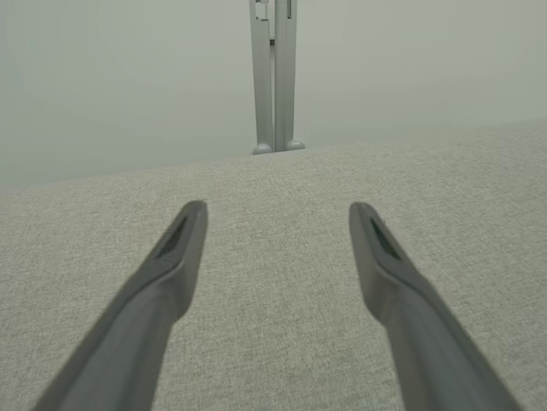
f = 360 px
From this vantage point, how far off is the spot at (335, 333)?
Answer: It's about 19.6 cm away.
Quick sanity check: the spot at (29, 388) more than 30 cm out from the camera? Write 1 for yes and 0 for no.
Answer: 0
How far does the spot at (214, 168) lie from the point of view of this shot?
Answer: Approximately 36.9 cm.
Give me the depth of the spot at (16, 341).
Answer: Its depth is about 19.5 cm.
